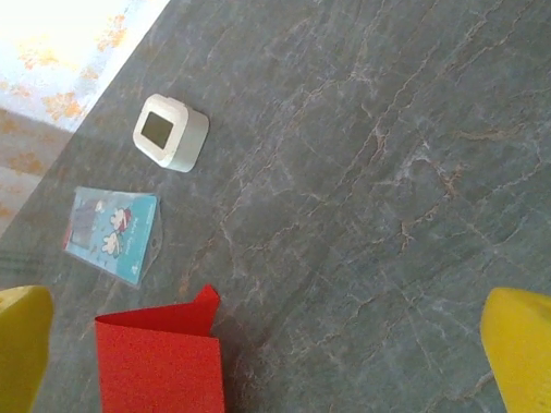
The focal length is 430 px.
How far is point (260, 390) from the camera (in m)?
0.249
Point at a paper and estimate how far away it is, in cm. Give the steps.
Location: (160, 369)
Opposite edges: (97, 355), (220, 348)
Apparent size = √((220 - 97)² + (355 - 348)²) = 123 px
Physical size ≈ 7.2 cm
Distance from the camera = focal length · physical size / apparent size = 430 · 7.2 / 123 = 25.2 cm
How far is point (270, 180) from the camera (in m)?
0.293
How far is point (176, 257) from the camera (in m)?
0.350
